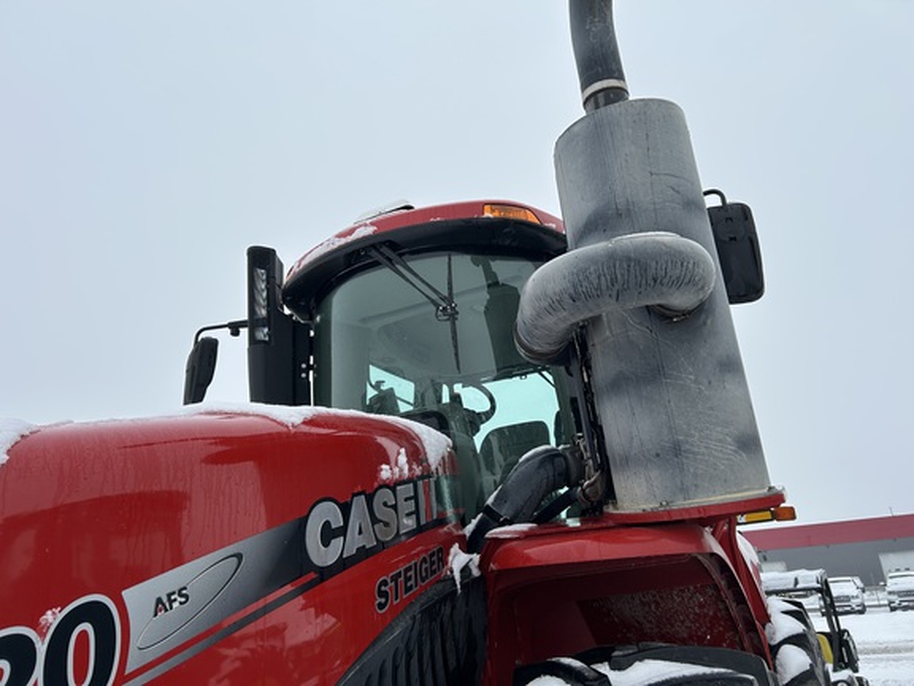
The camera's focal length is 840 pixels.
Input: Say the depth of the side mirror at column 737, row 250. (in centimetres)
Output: 340.7 cm.
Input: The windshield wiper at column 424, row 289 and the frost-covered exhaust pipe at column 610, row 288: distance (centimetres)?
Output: 117.5 cm.
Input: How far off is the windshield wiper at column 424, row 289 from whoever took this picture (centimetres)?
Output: 377.0 cm.
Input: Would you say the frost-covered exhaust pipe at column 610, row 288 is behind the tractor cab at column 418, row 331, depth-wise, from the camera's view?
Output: No.
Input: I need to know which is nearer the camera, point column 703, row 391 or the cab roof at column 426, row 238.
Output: Point column 703, row 391.
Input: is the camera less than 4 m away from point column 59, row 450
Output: Yes.
